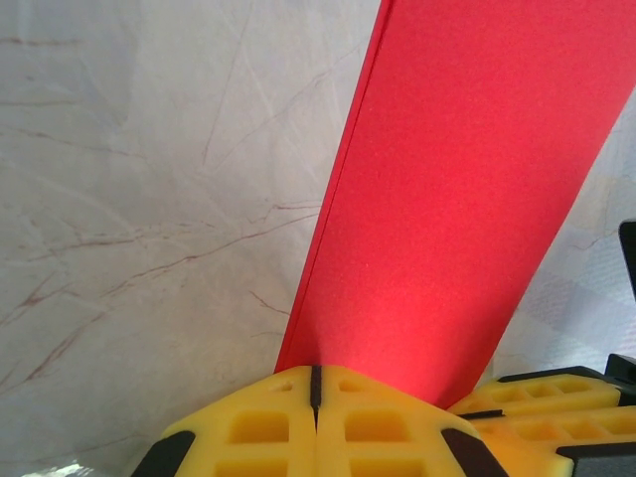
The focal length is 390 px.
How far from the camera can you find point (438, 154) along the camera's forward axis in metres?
0.090

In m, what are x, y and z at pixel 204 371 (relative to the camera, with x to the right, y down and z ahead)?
(-0.021, 0.025, 0.075)

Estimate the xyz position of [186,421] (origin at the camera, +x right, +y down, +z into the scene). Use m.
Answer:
(-0.021, 0.031, 0.066)

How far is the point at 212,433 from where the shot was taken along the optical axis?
0.205 feet

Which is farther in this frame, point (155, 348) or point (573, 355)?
point (573, 355)

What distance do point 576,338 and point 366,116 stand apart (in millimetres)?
200

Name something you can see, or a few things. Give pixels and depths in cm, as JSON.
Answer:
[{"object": "paper", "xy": [457, 199], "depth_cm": 10.0}]

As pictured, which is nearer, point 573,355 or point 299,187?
point 299,187

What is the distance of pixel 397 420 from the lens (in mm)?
69

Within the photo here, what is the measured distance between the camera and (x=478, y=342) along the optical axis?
0.444ft

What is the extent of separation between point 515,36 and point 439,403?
0.376 feet

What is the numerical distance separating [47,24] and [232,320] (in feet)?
0.172

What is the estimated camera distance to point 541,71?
0.331 feet

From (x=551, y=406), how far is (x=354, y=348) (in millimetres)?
84

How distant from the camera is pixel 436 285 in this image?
0.108m

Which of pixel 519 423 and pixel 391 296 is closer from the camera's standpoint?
pixel 391 296

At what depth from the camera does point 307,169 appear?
7.2cm

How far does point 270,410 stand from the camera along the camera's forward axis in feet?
0.229
